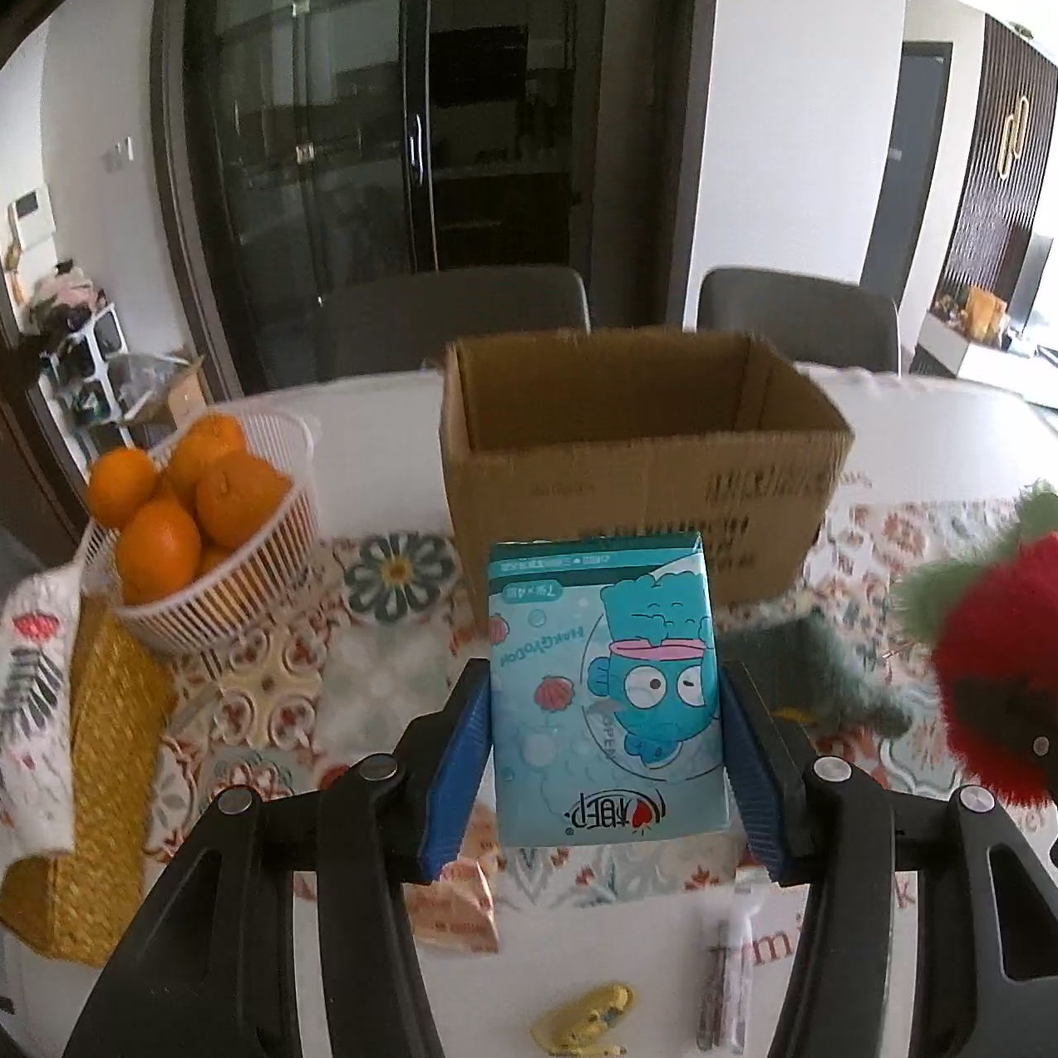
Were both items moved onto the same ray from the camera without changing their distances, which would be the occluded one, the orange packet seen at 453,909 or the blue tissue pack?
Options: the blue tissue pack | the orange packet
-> the orange packet
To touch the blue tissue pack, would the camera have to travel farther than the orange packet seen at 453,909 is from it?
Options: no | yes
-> no
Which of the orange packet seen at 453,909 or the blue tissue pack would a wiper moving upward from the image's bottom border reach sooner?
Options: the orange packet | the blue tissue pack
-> the orange packet
